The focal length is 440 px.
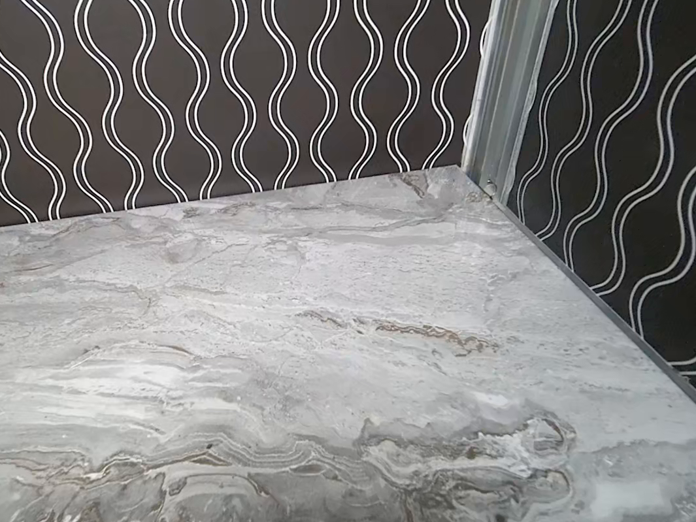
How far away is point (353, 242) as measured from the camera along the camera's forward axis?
0.37 metres

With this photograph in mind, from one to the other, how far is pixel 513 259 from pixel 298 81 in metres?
0.24

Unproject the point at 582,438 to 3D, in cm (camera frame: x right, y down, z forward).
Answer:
(11.2, 8.2, 23.2)

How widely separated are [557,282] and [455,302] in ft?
0.24

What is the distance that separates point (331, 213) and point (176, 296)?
0.16m

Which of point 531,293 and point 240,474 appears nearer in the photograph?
point 240,474

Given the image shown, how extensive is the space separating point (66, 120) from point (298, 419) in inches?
13.81

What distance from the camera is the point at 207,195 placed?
1.497 feet

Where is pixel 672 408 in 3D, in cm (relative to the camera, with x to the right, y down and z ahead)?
(16.1, 7.2, 24.9)

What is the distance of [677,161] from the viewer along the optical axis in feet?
1.05

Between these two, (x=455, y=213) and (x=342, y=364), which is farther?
(x=455, y=213)

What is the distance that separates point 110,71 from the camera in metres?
0.38

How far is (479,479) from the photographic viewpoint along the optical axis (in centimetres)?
21.1

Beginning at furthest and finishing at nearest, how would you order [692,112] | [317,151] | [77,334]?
[317,151] → [692,112] → [77,334]

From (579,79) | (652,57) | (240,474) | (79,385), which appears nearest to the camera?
(240,474)

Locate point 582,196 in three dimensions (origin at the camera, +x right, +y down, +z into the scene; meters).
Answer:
(0.185, -0.046, 0.402)

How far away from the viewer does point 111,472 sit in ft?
0.66

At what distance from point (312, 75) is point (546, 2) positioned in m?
0.20

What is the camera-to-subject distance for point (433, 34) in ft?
1.43

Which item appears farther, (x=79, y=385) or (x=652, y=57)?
(x=652, y=57)

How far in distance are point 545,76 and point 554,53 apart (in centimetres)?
1.8

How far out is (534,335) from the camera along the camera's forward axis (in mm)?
289

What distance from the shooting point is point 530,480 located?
0.21 m
